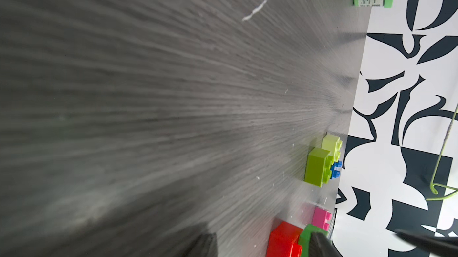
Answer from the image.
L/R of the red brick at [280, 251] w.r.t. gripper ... right
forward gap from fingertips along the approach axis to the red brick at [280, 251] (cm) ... 4.6
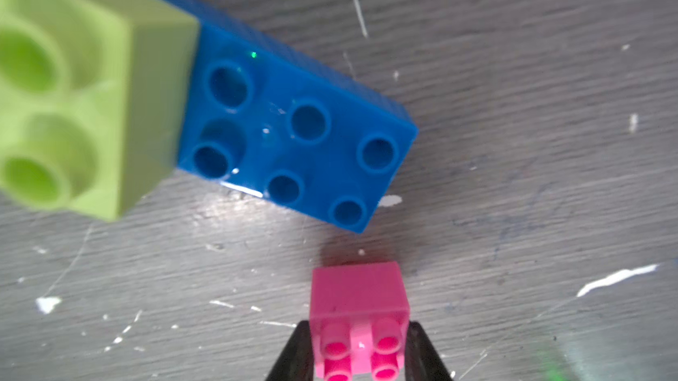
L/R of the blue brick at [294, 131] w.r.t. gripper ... left
